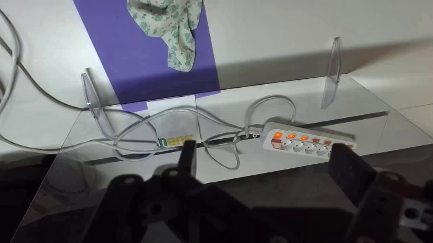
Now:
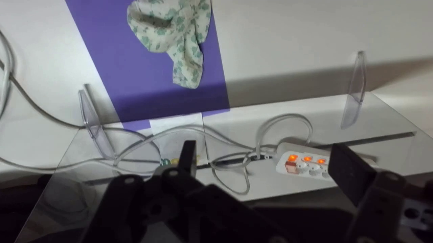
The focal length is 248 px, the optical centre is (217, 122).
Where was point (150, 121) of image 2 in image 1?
[147, 103]
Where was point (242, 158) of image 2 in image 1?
[232, 137]
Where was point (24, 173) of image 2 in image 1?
[29, 154]
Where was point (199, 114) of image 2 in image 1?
[192, 96]
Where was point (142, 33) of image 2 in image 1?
[141, 19]
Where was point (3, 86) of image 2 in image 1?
[11, 71]
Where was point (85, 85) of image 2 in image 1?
[87, 69]
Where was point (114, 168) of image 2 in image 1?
[113, 148]
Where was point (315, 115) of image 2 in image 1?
[298, 96]
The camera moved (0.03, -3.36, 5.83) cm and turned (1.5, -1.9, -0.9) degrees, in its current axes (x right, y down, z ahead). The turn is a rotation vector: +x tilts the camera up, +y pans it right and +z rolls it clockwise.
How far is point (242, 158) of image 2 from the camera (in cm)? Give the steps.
In image 1: (232, 137)
Lens distortion: small
Corrected for the turn = (232, 137) rotated by (-1.5, 1.9, 0.9) degrees = (240, 144)
Disparity in y = 144 − 158 = -14 px
Pixels from centre = 144 − 122 = 22 px
Depth = (focal length × move down − pixels from centre × move ahead) / disparity = (248 × (-3.36) − 22 × 5.83) / (-14) = (-833.28 − 128.26) / (-14) = -961.54 / (-14) = 68.7 cm
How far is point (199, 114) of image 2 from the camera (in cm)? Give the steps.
In image 1: (192, 96)
Lens distortion: small
Corrected for the turn = (192, 96) rotated by (-1.5, 1.9, 0.9) degrees = (201, 102)
Disparity in y = 102 − 114 = -12 px
Pixels from centre = 102 − 122 = -20 px
Depth = (focal length × move down − pixels from centre × move ahead) / disparity = (248 × (-3.36) − (-20) × 5.83) / (-12) = (-833.28 − (-116.6)) / (-12) = -716.68 / (-12) = 59.7 cm
